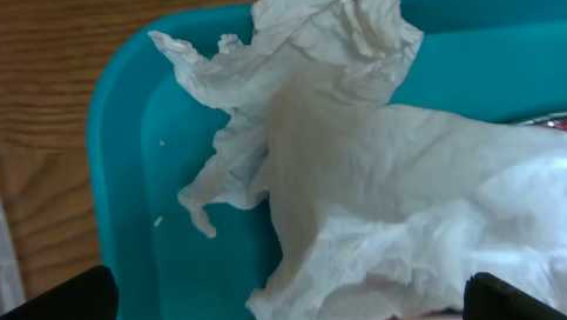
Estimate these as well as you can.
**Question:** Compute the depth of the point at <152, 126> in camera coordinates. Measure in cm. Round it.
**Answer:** 16

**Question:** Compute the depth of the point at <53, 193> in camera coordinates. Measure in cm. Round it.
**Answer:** 17

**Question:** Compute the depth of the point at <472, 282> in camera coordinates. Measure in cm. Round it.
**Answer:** 9

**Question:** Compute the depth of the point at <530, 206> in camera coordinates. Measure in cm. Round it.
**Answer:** 10

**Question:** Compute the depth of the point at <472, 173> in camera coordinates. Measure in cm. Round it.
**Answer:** 10

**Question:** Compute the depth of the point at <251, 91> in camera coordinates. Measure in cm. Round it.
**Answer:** 13

